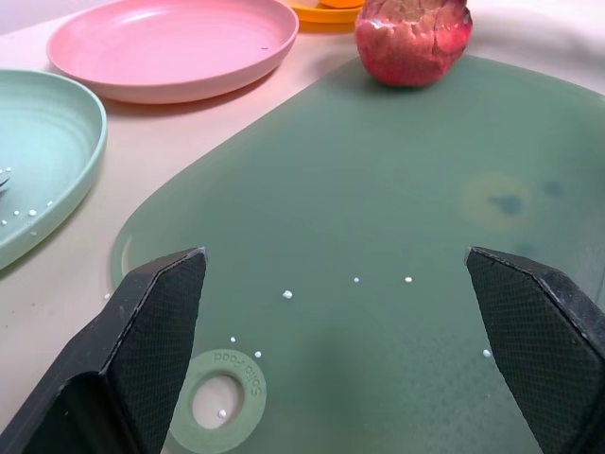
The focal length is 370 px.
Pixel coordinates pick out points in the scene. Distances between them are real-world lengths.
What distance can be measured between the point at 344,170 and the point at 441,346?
109 mm

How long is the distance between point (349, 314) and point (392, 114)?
153 mm

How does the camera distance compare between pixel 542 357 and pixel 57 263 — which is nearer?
pixel 542 357

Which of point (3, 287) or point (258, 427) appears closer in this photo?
point (258, 427)

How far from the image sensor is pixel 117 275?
16.7 cm

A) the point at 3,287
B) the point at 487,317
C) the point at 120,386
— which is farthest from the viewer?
the point at 3,287

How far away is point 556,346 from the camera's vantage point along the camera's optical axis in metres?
0.065

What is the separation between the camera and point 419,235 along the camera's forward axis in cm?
17.8

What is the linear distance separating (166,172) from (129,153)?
33 millimetres

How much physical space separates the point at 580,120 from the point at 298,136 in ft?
0.607

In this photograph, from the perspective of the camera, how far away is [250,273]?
0.164 metres

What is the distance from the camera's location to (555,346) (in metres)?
0.065

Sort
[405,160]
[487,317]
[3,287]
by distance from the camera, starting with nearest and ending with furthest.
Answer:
[487,317]
[3,287]
[405,160]

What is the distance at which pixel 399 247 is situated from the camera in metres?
0.173

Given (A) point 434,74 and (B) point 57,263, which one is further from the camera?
(A) point 434,74

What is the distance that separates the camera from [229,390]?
0.132 metres

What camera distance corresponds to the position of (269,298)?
0.512ft

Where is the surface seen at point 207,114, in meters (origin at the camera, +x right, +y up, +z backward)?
(-0.066, 0.079, -0.260)

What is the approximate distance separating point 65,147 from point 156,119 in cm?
5.9

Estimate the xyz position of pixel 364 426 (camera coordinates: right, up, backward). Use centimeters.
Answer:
(2.0, -6.5, -12.2)

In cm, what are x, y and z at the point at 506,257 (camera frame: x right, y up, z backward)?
(4.7, -0.7, -8.5)

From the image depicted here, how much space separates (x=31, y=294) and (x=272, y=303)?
0.354ft

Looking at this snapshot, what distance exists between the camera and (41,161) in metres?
0.216
